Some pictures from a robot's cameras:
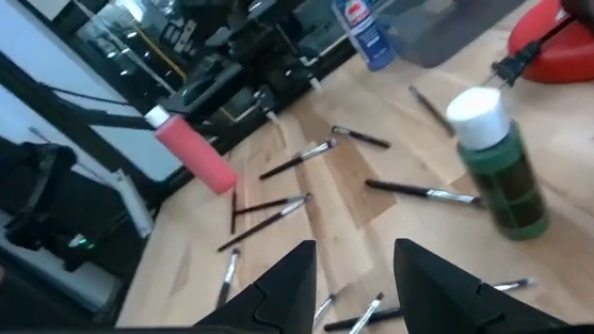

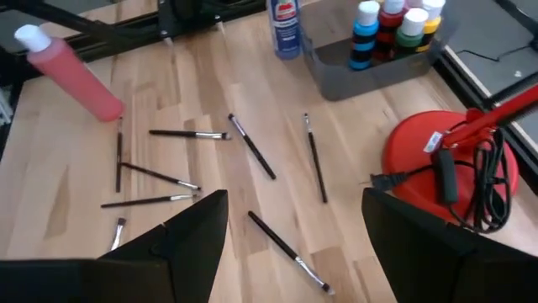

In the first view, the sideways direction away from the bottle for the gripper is left.
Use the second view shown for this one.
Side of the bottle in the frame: left.
